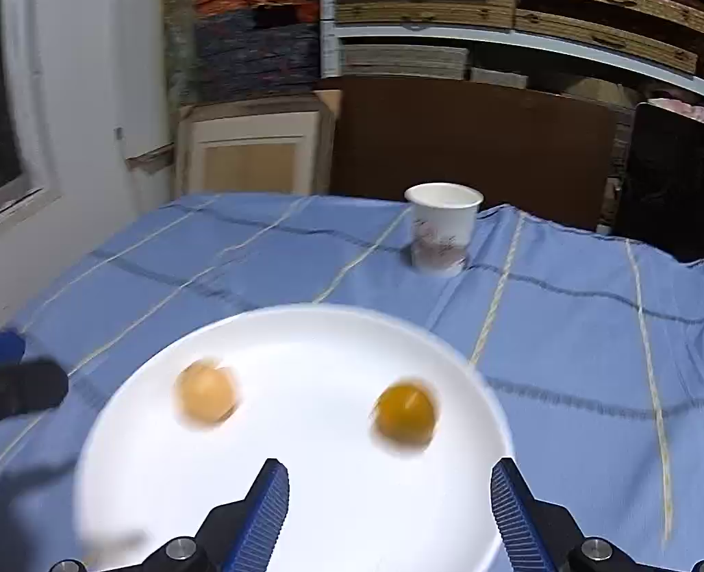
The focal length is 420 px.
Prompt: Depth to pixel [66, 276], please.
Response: 46.7cm

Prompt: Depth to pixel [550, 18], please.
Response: 90.1cm

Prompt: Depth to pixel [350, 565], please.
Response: 18.0cm

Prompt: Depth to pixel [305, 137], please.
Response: 128.5cm

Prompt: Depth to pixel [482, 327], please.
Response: 35.7cm

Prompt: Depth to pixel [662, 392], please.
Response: 26.8cm

